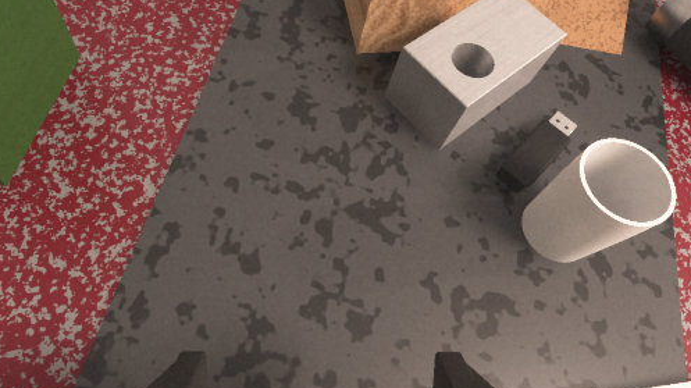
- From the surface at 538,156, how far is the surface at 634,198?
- About 4.4 cm
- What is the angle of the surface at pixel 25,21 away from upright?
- About 0°
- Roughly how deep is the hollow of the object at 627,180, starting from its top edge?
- About 4.2 cm
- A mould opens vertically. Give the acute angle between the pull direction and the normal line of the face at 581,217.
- About 88°
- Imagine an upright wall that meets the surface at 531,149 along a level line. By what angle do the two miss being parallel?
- About 90°
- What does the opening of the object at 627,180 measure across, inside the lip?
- About 3.4 cm
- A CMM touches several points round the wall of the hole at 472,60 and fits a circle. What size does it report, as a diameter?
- About 2.0 cm
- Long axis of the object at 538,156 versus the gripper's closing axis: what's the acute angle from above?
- About 46°
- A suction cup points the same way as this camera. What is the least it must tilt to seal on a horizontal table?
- About 28°
